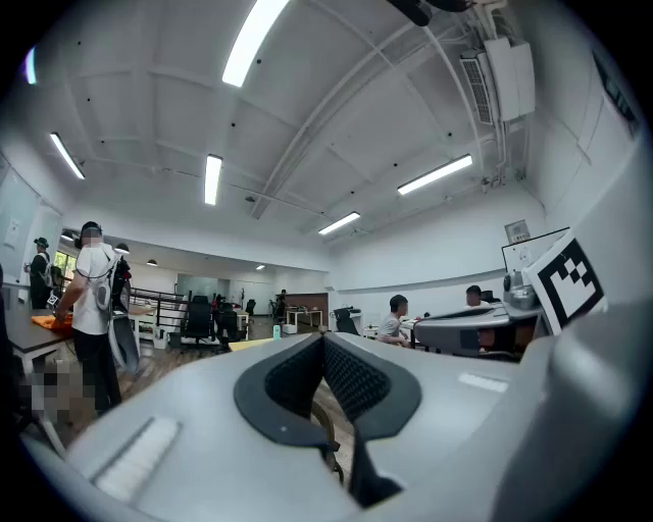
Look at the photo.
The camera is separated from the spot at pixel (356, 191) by 332cm.
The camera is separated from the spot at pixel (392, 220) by 386cm.
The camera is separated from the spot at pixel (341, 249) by 553cm.
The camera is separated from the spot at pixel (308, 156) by 228cm.
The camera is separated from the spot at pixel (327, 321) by 589cm.
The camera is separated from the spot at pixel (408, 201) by 348cm.
